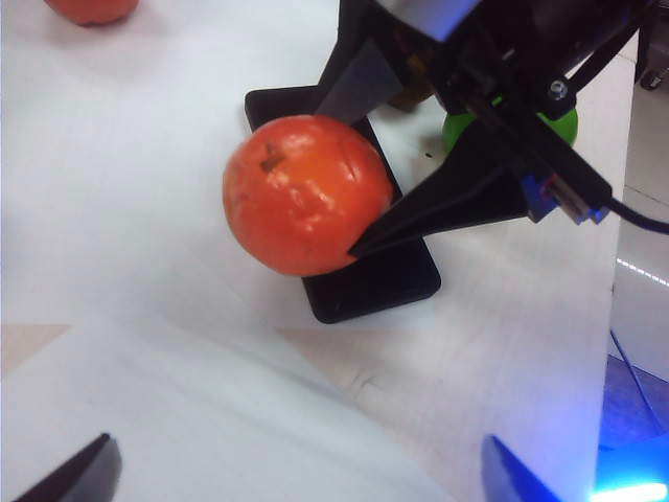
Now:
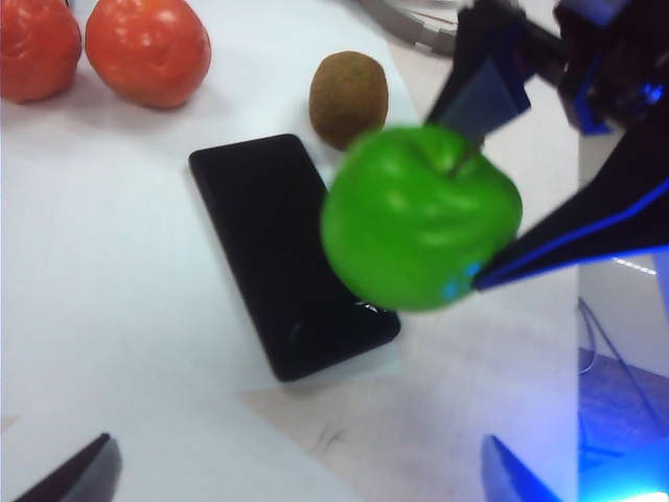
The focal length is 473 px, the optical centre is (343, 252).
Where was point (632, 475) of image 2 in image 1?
[634, 465]
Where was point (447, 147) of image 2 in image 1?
moved
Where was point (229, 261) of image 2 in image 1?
hidden
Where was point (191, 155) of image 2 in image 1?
[247, 95]
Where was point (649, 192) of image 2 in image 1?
moved
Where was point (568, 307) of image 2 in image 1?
[604, 286]
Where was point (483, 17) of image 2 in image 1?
moved
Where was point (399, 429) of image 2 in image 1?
[431, 381]
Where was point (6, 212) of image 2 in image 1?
[64, 131]
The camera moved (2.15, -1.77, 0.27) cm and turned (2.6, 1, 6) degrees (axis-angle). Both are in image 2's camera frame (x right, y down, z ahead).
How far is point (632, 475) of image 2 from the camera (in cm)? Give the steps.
Match in image 1: (634, 465)
Lens distortion: small
Corrected for the turn = (634, 465) rotated by (-2.6, -1, -6) degrees = (650, 457)
Parallax in x = 650 - 632 = 18 px
Pixels from centre = 650 - 343 = 307 px
Depth = (focal length * move right - pixels from centre * move ahead) / parallax = (473 * 2.15 - 307 * 0.27) / 18 = (1016.95 - 82.89) / 18 = 934.06 / 18 = 51.9 cm
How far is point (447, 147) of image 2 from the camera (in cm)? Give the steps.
Match in image 1: it moved, so can't triangulate
Depth ≈ 19.4 cm
